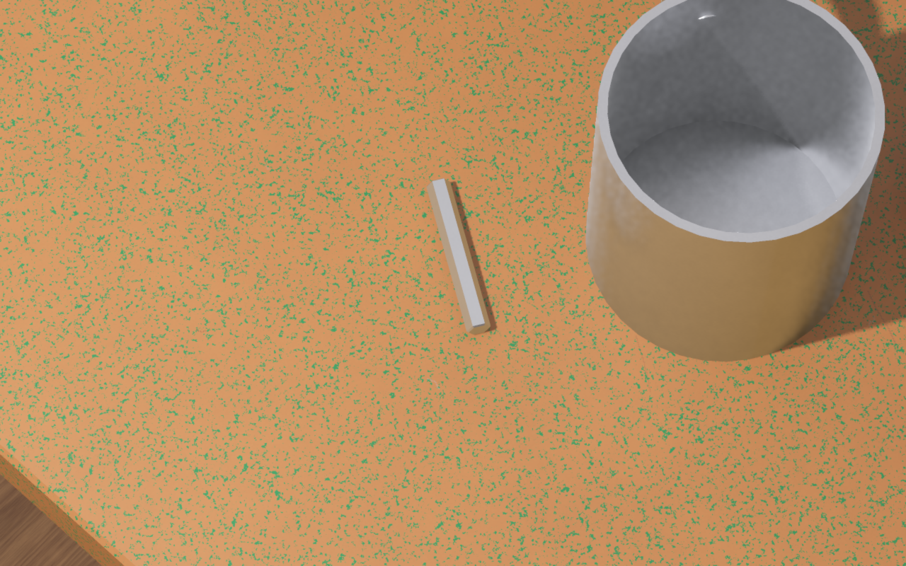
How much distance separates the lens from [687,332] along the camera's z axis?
118.2 centimetres

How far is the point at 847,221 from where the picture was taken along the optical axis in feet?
3.72

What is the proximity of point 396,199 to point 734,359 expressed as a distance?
124mm

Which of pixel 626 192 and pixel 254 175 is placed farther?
pixel 254 175

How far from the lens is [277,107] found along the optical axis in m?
1.24

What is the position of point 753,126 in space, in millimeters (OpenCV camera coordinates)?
(100, -52, 1229)

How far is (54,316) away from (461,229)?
0.445ft

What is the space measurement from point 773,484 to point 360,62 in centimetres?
20.1

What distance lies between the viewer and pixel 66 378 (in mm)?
1197

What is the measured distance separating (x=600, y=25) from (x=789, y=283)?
142 millimetres

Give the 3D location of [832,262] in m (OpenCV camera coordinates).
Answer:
(0.118, -0.006, 1.158)

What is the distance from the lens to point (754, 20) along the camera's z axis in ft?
3.81

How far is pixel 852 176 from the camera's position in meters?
1.19

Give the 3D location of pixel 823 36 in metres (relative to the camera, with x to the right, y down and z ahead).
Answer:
(0.115, -0.076, 1.149)

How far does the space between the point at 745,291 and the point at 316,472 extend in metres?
0.15

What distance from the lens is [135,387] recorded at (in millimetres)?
1196

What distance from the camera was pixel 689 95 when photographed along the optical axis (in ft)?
3.96

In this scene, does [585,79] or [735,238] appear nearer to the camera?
[735,238]

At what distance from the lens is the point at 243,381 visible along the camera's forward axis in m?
1.20

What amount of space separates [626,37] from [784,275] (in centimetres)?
8.8
